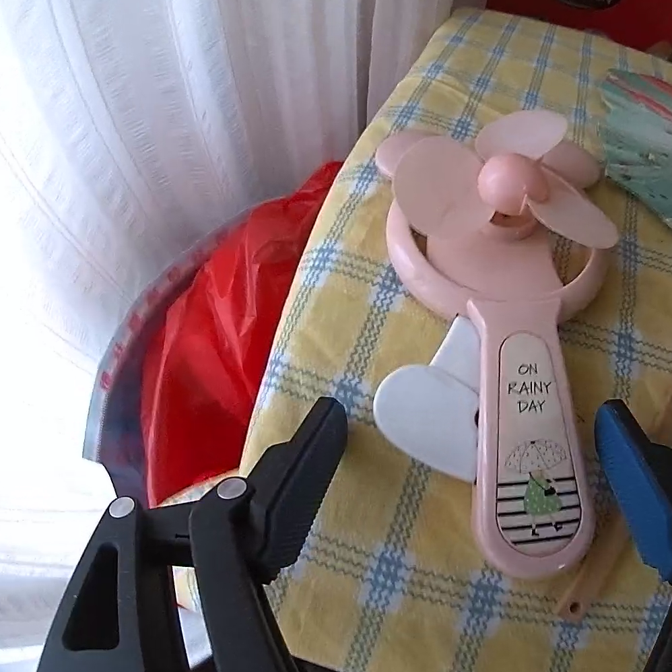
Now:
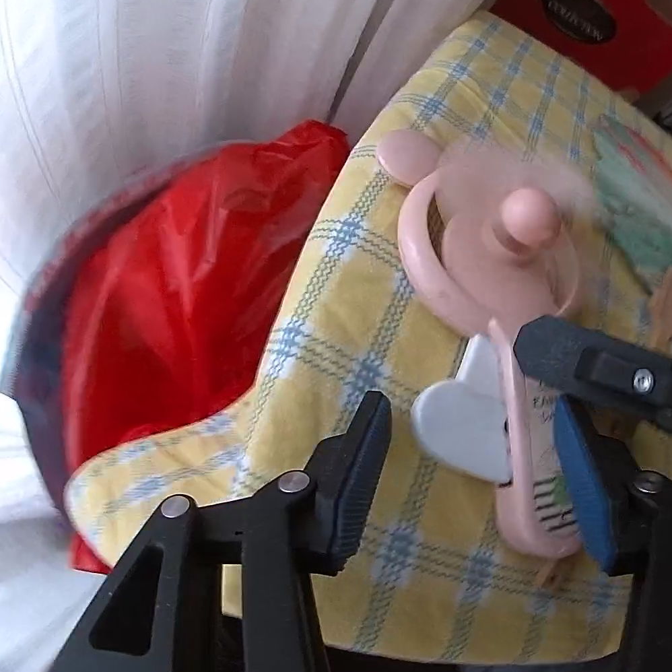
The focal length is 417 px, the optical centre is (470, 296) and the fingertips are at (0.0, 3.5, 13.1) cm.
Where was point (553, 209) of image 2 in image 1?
[536, 172]
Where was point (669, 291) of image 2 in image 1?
out of view
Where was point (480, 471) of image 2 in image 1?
[457, 473]
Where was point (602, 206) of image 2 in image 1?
[612, 161]
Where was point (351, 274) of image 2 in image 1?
[325, 297]
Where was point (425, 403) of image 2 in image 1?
[380, 400]
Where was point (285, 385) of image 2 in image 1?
[266, 414]
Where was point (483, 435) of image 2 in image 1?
[450, 432]
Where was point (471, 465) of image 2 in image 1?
[447, 468]
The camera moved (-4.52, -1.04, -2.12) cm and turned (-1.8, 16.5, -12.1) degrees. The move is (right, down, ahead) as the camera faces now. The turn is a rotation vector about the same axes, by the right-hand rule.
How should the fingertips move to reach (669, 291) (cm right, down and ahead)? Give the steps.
Match in image 1: out of view, so can't triangulate
Estimated depth ≈ 21.3 cm
Right of the camera ≈ 11.0 cm
Down from the camera ≈ -0.3 cm
Offset = (right, down, depth) - fingertips = (11.0, -0.3, 21.3) - (0.0, 3.5, 13.1) = (11.0, -3.8, 8.2) cm
Between the fingers? no
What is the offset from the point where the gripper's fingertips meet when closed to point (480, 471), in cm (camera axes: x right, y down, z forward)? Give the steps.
Match in image 1: (457, 473)
Lens distortion: small
With the camera's turn undone = (457, 473) rotated by (1.8, -16.5, 12.1) degrees = (296, 449)
Shift in x = 296 - 480 = -184 px
Pixels from centre = 296 - 470 = -174 px
Depth = (focal length × move right - pixels from centre × move ahead) / shift = (417 × (-4.52) - (-174) × (-2.12)) / (-184) = (-1884.84 - 368.88) / (-184) = -2253.72 / (-184) = 12.2 cm
Right of the camera ≈ 0.3 cm
Down from the camera ≈ 5.5 cm
Offset = (right, down, depth) - fingertips = (0.3, 5.5, 12.2) - (0.0, 3.5, 13.1) = (0.3, 2.0, -0.9) cm
Between the fingers? maybe
